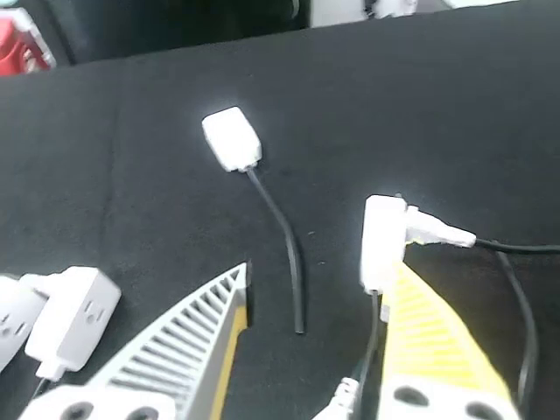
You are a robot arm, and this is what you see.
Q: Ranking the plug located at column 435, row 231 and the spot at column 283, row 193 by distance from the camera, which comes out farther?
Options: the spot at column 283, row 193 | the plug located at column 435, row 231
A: the spot at column 283, row 193
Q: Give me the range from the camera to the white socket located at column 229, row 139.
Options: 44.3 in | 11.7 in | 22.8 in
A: 11.7 in
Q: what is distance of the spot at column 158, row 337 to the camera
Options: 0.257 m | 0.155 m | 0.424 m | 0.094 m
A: 0.094 m
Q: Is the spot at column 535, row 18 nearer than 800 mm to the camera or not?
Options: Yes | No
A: Yes
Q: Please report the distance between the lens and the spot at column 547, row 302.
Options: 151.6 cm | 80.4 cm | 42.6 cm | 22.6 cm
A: 22.6 cm
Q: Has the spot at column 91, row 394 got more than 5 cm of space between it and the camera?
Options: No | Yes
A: Yes
